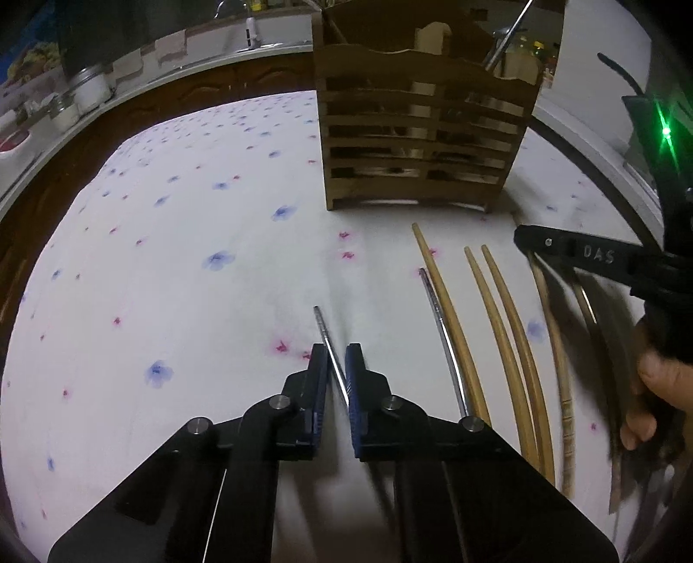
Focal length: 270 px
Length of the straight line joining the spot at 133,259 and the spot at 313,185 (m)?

0.155 m.

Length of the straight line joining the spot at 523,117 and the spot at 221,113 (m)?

0.418 m.

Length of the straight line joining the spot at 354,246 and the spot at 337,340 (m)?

0.063 m.

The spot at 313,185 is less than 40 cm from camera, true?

Yes.

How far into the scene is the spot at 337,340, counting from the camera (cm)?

13.0 cm.

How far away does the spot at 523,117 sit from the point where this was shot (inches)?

4.6 in.

